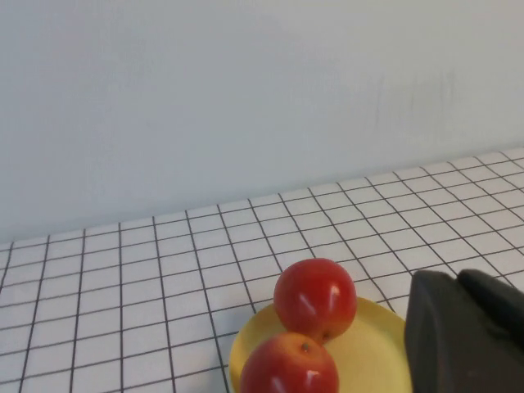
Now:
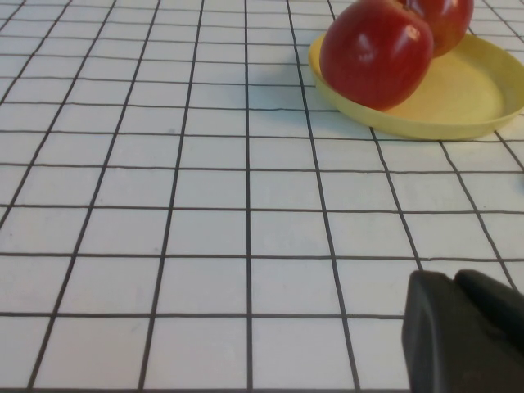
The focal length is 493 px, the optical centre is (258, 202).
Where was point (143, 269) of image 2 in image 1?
out of view
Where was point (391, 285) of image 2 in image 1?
out of view
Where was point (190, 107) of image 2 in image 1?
out of view
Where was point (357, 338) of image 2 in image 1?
out of view
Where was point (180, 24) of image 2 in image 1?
[102, 334]
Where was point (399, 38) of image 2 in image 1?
[306, 386]
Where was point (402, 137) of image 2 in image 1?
out of view
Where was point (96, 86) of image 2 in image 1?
out of view
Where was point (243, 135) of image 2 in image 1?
out of view
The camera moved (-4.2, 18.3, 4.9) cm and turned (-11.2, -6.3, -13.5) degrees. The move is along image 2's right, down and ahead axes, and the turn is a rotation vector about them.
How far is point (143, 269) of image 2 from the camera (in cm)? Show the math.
Match in image 1: out of view, so can't triangulate
Depth ≈ 27.5 cm
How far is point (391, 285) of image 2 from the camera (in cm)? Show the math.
Match in image 1: out of view, so can't triangulate
Depth ≈ 26.9 cm
